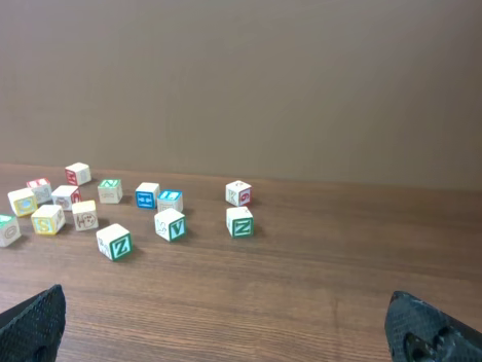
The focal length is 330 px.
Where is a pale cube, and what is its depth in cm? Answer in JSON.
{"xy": [1, 232], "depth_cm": 43.0}
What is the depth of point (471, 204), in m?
0.556
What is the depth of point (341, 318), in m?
0.334
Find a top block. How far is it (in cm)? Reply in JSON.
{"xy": [236, 189], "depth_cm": 53.0}
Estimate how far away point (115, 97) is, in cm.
61.2
